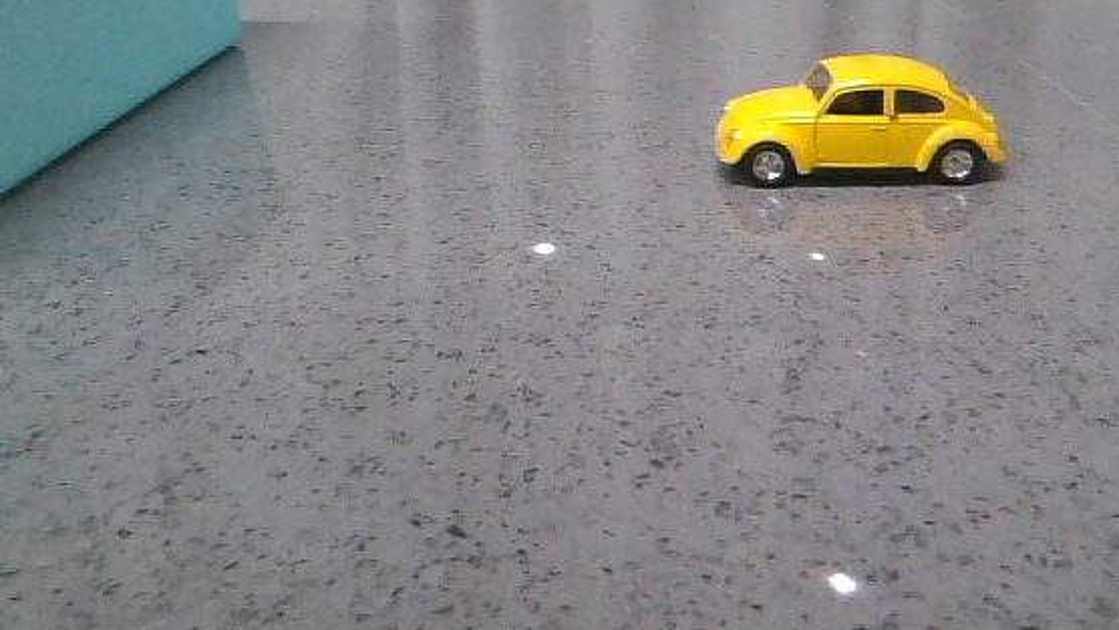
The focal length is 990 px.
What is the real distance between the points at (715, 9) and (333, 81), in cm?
30.7
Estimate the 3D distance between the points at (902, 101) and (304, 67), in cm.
55.4
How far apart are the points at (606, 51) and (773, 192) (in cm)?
44.6
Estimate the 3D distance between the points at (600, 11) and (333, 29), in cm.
20.6
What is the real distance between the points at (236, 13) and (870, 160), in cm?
35.8
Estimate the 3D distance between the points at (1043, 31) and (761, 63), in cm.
25.0
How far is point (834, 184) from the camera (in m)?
0.361
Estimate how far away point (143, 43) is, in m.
0.435
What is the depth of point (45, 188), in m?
0.363
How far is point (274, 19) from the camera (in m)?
0.762
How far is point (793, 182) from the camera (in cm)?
35.8
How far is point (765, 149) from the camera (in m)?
0.353
